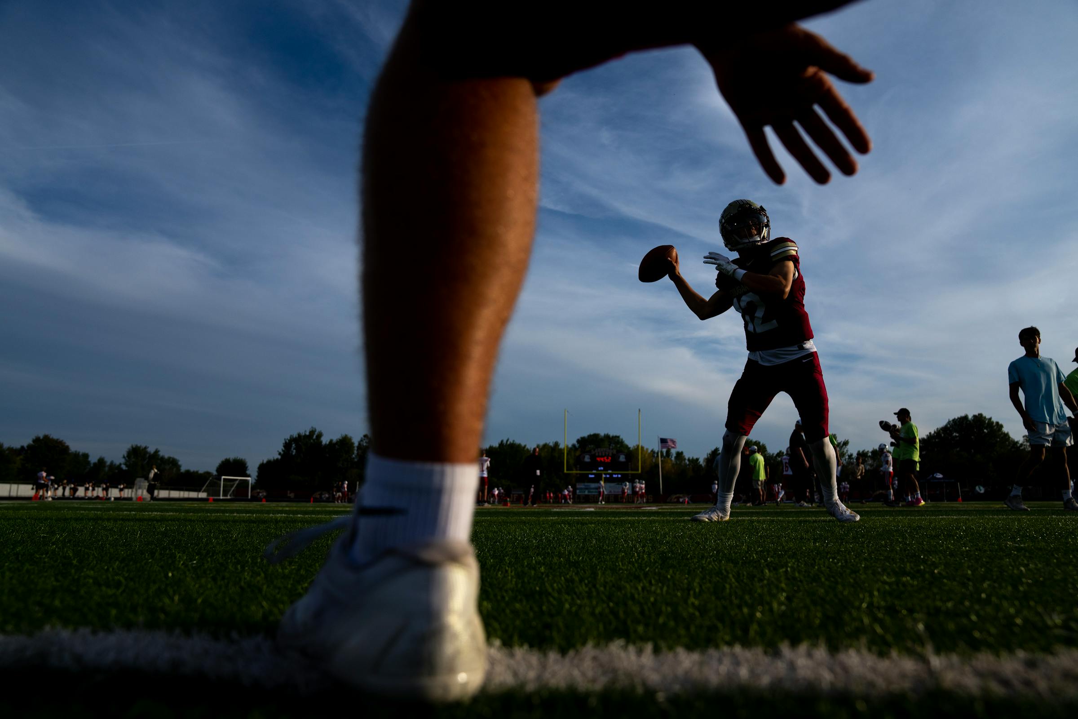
Is the white leg sleeve at <729, 468> in excess of 900cm from the lens? Answer in JSON.
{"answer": false}

Tell me how far into the scene point <830, 134> sits, measured from the camera. Answer in cm. Answer in JSON.
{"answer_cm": 142}

For the log: distance between the football player in maroon jersey at <769, 346> and the white leg sleeve at <729, 468>, in cm? Answer in JSON.
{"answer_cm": 72}

